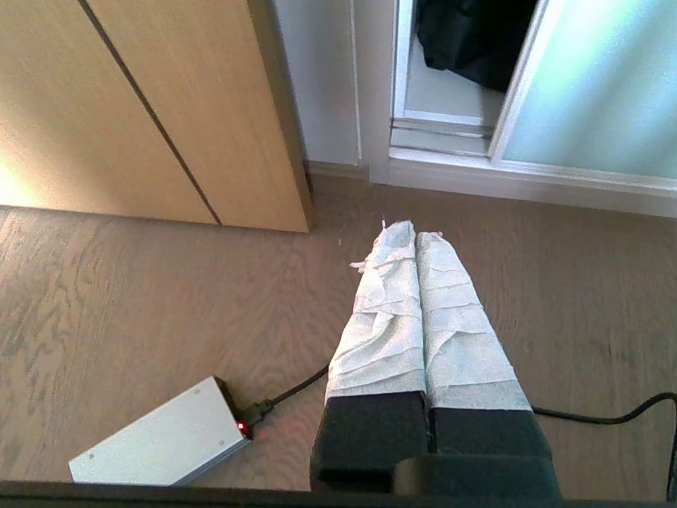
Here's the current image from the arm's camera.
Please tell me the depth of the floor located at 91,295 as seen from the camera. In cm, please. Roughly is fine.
80
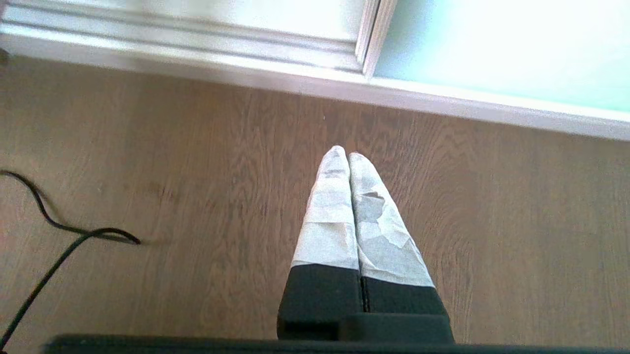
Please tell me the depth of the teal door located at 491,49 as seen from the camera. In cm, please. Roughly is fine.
51
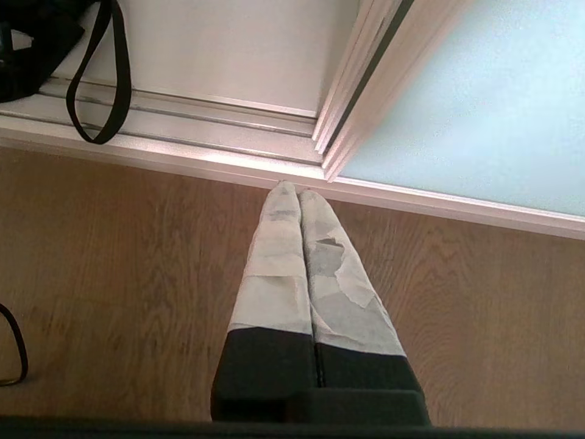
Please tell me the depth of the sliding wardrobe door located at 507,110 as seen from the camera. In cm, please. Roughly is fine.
33
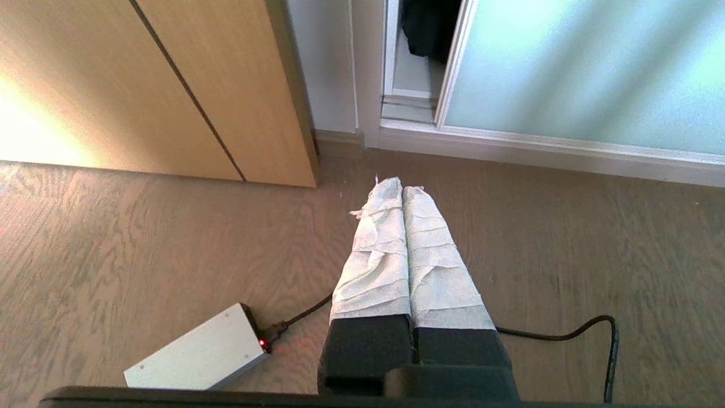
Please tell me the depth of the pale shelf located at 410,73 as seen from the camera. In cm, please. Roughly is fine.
86
